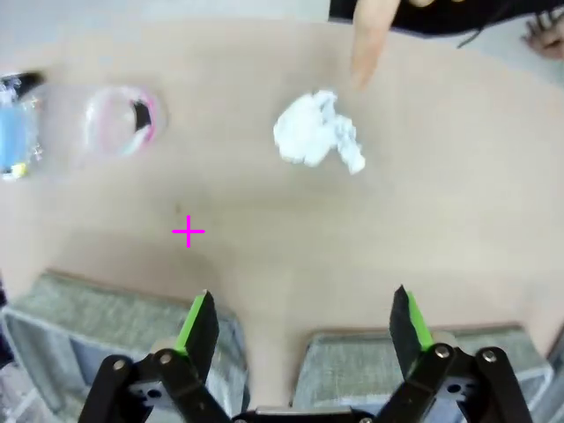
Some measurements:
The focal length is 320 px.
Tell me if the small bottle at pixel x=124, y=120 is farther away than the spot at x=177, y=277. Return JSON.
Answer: {"value": false}
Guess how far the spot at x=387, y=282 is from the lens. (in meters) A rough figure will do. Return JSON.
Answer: {"value_m": 0.29}
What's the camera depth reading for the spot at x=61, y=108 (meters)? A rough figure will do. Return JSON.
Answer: {"value_m": 0.26}
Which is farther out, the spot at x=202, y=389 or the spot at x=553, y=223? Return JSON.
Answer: {"value": "spot at x=553, y=223"}
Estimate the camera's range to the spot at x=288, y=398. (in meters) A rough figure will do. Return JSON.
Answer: {"value_m": 0.35}
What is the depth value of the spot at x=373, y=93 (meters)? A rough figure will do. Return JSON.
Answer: {"value_m": 0.24}
